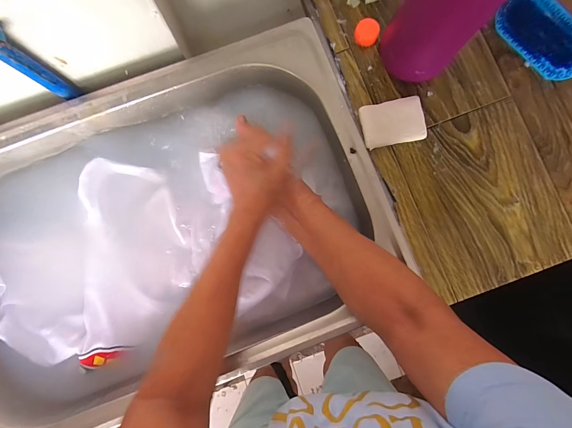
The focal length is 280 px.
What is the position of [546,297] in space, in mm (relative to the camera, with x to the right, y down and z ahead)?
(603, 192, 654)

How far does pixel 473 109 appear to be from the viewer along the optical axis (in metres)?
0.371

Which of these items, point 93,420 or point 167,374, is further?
point 93,420

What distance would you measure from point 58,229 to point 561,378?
1.008 meters

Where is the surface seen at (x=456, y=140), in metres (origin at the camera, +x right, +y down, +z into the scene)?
(0.222, -0.096, 0.368)

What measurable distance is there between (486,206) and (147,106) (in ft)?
1.545

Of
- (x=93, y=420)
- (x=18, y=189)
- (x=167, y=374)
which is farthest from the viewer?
(x=18, y=189)

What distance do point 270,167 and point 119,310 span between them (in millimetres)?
298

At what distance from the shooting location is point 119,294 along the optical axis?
1.309ft

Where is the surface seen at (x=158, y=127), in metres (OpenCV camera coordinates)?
(-0.189, -0.129, 0.419)

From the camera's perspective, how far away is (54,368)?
38.8 cm

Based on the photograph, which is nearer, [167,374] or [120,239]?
[167,374]

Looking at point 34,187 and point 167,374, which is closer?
point 167,374

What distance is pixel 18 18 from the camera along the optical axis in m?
0.285

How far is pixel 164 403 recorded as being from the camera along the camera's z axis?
0.253 m

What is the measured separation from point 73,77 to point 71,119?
0.055m

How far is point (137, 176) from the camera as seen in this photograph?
409 mm

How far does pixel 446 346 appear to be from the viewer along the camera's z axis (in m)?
0.234

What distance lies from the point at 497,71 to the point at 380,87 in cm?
15.7

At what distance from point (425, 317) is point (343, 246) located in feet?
0.346

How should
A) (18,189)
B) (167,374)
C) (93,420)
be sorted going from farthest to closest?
1. (18,189)
2. (93,420)
3. (167,374)

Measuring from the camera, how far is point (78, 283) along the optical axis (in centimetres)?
39.8

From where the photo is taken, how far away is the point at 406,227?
1.179ft
